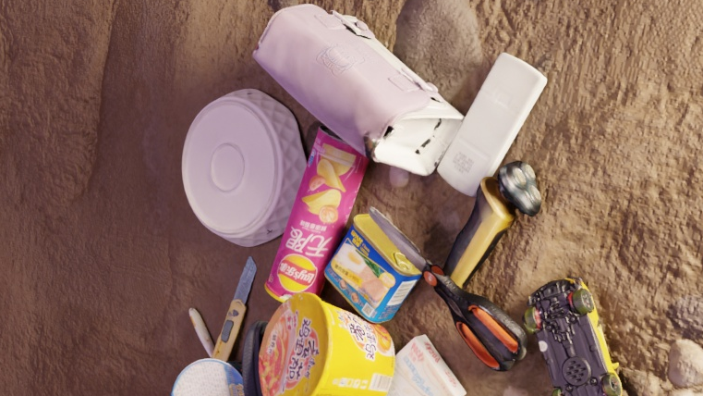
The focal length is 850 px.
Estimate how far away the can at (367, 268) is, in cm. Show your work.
Edge pixels: (342, 239), (402, 304)
Actual size across the line of sight ≈ 10.2 cm
Size in pixels = √((402 - 342)² + (304 - 239)²) = 88 px
Depth = focal length × actual size / size in pixels = 850 × 10.2 / 88 = 98.5 cm
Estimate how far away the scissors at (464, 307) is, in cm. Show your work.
Edge pixels: (369, 209), (520, 360)
Actual size across the line of sight ≈ 22.9 cm
Size in pixels = √((520 - 369)² + (360 - 209)²) = 214 px
Depth = focal length × actual size / size in pixels = 850 × 22.9 / 214 = 91.0 cm
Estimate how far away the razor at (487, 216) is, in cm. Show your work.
Edge pixels: (443, 266), (535, 173)
Actual size across the line of sight ≈ 13.9 cm
Size in pixels = √((535 - 443)² + (266 - 173)²) = 131 px
Depth = focal length × actual size / size in pixels = 850 × 13.9 / 131 = 90.2 cm
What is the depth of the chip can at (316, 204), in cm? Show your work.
Edge pixels: (337, 138), (281, 302)
Actual size across the line of sight ≈ 20.7 cm
Size in pixels = √((337 - 281)² + (302 - 138)²) = 173 px
Depth = focal length × actual size / size in pixels = 850 × 20.7 / 173 = 101.7 cm
